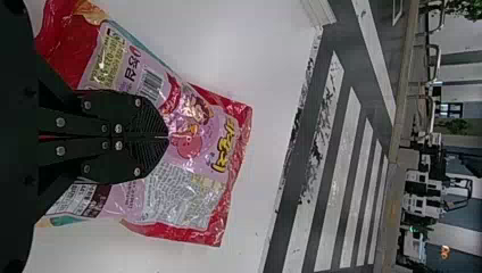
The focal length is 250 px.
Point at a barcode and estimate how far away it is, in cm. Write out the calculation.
Location: (151, 81)
Edges: (141, 81), (160, 90)
Apparent size = sqrt((160 - 141)^2 + (90 - 81)^2) = 21 px
True size: about 1.7 cm
Distance from the camera = focal length * true size / apparent size = 250 * 1.7 / 21 = 20.2 cm
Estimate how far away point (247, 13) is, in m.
0.36
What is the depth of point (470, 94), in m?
11.79
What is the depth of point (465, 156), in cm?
497.8
